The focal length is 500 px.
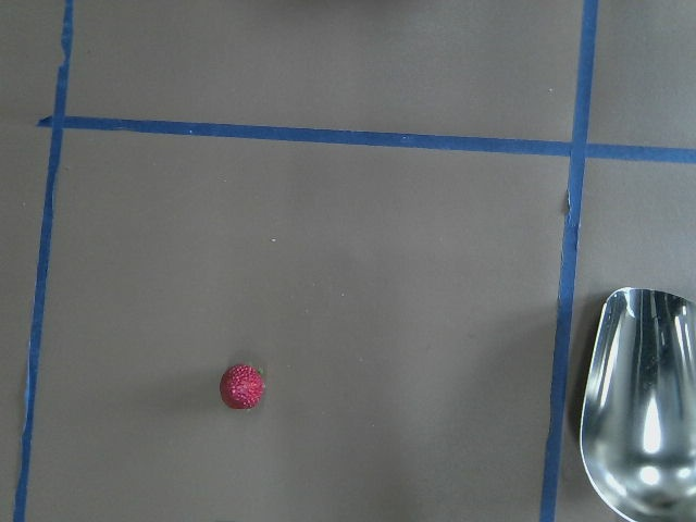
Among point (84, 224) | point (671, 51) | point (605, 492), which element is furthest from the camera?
point (84, 224)

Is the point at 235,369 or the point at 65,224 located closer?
the point at 235,369

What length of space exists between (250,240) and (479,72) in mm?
209

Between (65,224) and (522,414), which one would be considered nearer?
(522,414)

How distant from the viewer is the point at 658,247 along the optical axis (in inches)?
13.63

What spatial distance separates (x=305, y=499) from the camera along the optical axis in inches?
14.60

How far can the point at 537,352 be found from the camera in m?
0.35

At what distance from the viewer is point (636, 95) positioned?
350mm

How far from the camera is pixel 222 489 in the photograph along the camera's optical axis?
37.9 cm

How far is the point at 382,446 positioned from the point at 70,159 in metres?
0.33

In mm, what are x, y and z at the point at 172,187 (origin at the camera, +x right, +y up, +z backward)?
(-137, 56, -390)

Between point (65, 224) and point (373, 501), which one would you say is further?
point (65, 224)

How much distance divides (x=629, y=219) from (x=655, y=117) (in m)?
0.07

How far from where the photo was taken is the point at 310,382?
373 mm

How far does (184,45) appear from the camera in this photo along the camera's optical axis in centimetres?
39.2

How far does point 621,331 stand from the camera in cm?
34.1

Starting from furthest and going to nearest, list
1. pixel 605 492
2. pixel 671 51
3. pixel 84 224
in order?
pixel 84 224 → pixel 671 51 → pixel 605 492

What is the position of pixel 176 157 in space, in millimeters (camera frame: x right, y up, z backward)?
(-134, 79, -390)

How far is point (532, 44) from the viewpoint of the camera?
1.181 ft

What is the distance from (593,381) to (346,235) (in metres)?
0.20

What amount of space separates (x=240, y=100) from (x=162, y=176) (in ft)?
0.28

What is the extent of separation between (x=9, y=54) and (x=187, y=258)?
22.8 cm

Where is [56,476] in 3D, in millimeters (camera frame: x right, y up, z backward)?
(-231, -171, -394)
